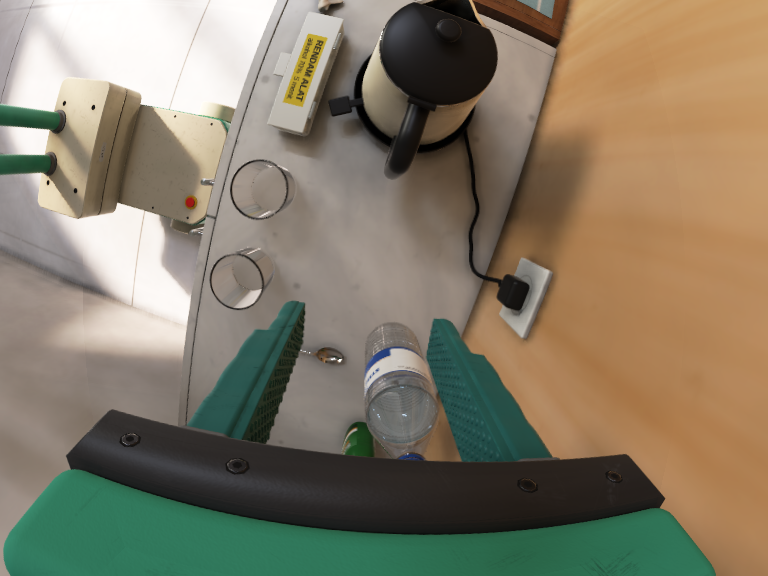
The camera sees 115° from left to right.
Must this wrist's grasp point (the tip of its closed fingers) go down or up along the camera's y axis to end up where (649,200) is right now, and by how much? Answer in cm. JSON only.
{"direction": "up", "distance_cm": 9.7}

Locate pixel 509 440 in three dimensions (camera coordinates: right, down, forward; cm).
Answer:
(3.6, 4.4, 10.1)

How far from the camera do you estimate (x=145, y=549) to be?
3.9cm

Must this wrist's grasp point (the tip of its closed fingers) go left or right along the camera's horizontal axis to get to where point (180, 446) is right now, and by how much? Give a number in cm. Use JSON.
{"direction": "left", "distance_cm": 3.2}

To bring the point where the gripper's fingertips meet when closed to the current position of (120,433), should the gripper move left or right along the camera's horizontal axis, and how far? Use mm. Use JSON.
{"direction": "left", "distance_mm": 46}

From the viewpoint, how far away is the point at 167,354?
3.984ft

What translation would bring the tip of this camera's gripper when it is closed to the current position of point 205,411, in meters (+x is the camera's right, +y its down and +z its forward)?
(-0.040, 0.011, -0.113)

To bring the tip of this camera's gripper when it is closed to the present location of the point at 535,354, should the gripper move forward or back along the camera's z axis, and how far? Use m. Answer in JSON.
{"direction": "forward", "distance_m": 0.185}

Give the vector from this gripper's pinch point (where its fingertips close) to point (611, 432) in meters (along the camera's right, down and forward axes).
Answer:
(0.182, 0.086, 0.035)

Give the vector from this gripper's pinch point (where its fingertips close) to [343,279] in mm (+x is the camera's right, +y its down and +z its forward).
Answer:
(-54, -37, 391)

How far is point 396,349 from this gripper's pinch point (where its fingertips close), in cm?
30.8

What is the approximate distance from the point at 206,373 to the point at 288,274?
0.814ft

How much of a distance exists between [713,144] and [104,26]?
202.2 centimetres

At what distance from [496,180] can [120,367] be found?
121.1 centimetres

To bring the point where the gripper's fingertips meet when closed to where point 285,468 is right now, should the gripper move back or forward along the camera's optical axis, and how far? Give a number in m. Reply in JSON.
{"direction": "back", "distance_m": 0.140}

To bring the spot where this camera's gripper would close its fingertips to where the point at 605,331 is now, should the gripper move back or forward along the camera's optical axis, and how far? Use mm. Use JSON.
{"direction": "forward", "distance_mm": 81}

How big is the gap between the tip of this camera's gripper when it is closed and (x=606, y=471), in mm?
149

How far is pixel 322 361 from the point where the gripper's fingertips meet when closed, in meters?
0.437

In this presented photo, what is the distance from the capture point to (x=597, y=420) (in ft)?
0.860

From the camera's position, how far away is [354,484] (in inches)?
2.58
